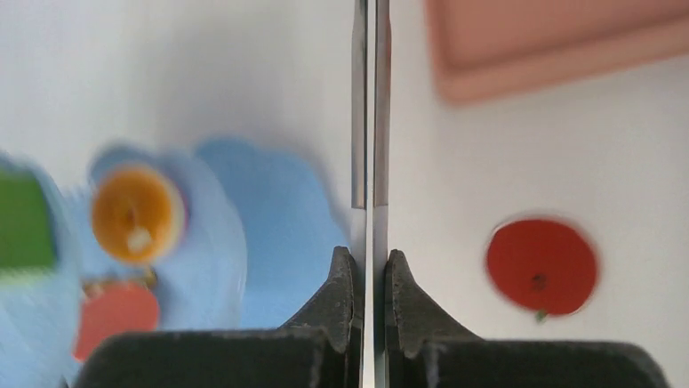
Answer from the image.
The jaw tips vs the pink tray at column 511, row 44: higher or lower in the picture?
lower
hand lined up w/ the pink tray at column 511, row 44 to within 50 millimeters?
no
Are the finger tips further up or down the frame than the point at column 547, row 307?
up
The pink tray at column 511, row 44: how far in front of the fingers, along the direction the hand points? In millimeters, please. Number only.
210
